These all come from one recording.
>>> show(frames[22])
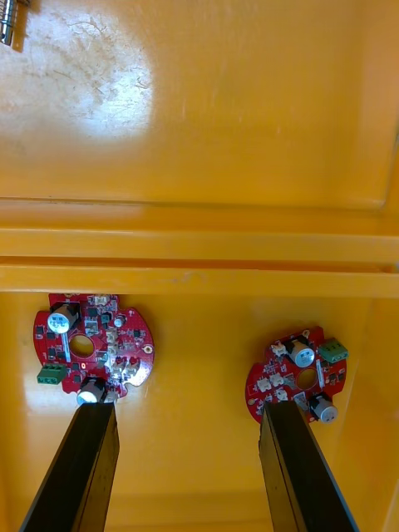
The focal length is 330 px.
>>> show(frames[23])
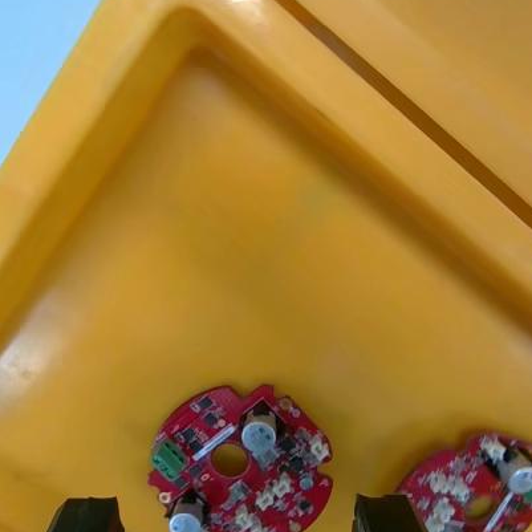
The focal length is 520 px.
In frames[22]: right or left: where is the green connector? left
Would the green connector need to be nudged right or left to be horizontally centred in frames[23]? right
